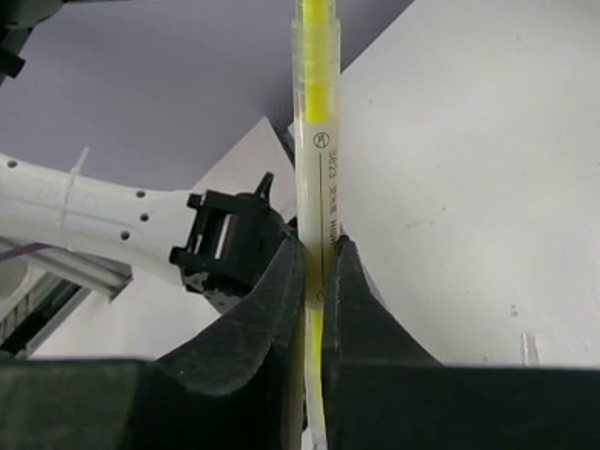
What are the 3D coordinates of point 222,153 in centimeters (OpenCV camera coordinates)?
(-9.9, -9.3, 78.6)

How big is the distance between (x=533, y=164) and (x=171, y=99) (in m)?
0.43

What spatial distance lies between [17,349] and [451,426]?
1104mm

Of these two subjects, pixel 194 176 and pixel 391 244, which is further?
pixel 194 176

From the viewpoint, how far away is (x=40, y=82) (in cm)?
67.0

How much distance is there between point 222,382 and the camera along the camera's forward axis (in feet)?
0.23

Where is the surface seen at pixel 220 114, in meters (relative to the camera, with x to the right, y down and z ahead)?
(-0.098, -0.137, 0.752)

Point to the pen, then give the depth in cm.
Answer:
(317, 120), 12.5 cm

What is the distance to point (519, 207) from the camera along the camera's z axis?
464 mm

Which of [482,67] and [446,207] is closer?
[446,207]

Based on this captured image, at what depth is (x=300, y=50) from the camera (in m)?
0.12

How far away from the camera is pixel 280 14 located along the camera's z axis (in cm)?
69.4

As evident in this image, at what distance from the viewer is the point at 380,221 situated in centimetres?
56.2

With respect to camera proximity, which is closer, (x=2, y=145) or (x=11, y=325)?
(x=2, y=145)

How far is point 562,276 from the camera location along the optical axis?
41.4 centimetres

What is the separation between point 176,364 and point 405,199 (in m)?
0.49

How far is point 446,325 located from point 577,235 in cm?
11.8

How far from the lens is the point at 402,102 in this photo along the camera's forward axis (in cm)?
61.8
